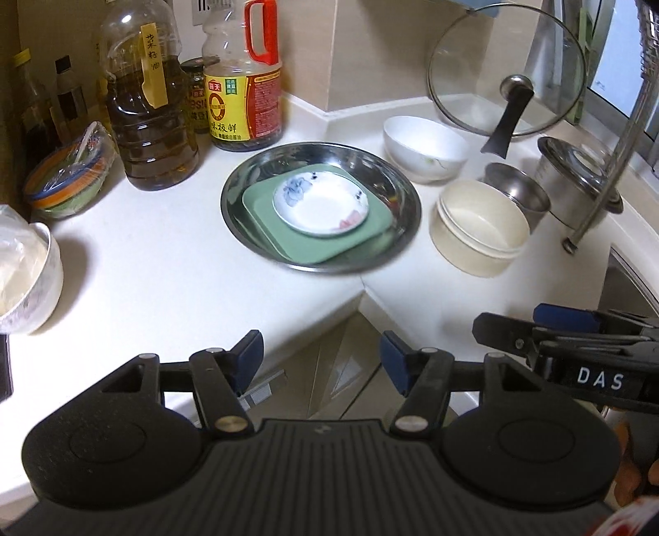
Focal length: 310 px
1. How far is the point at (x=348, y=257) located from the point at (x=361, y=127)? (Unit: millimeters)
Close to 262 millimeters.
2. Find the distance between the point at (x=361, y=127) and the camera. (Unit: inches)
I'd estimate 17.4 inches.
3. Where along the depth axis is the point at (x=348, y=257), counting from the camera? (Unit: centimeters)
Close to 28.3 centimeters.
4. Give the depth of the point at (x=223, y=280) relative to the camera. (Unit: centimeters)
28.0 centimeters or so.
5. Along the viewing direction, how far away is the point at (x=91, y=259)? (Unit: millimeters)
It's 281 millimeters away.
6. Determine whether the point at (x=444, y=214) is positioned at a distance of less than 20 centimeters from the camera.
no
